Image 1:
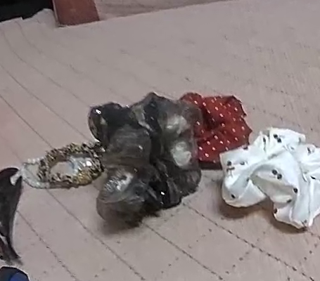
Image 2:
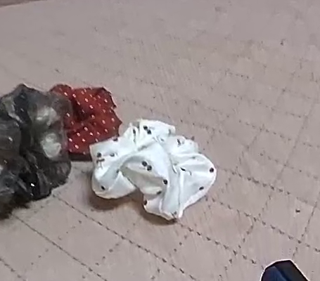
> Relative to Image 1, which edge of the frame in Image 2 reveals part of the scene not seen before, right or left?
Right
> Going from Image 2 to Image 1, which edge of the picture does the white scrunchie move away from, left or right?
Left
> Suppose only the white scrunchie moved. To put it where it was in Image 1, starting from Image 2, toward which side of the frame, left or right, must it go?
Right
